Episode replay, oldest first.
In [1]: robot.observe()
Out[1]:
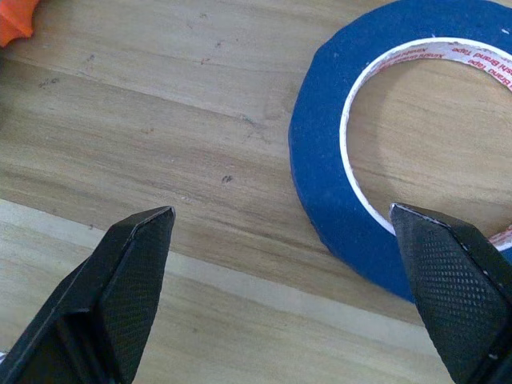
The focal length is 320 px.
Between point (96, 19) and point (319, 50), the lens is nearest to point (319, 50).
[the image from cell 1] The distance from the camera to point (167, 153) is 133 mm.
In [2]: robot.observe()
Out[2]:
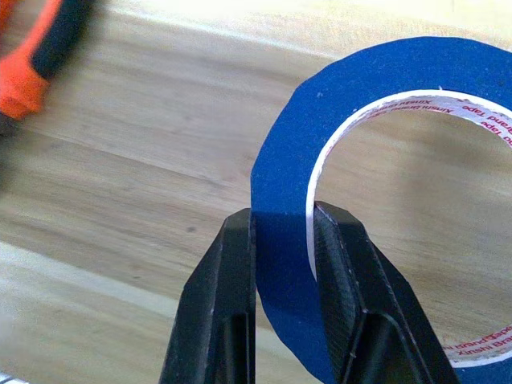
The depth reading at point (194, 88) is 163 mm.
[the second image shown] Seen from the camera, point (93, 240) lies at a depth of 155 mm.
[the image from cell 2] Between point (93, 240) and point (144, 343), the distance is 56 mm.
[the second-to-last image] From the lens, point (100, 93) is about 138 mm away.
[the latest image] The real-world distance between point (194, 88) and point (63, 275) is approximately 115 mm.
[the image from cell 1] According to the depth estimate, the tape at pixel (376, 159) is 125 mm from the camera.
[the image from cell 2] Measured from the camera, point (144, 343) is 150 mm away.
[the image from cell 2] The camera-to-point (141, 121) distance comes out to 161 mm.
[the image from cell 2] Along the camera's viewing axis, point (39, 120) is 162 mm out.
